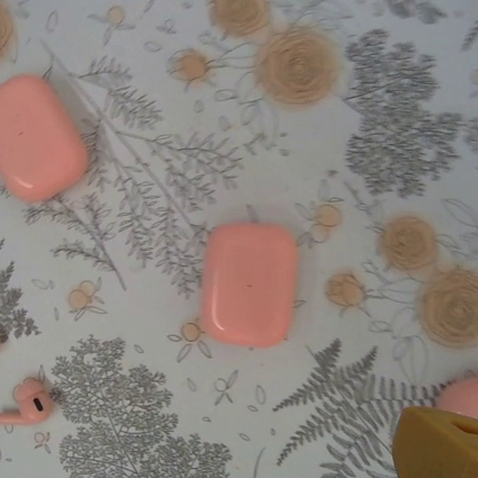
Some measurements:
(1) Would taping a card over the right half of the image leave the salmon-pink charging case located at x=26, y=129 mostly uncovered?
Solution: yes
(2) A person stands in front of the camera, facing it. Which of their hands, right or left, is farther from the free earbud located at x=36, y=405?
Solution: left
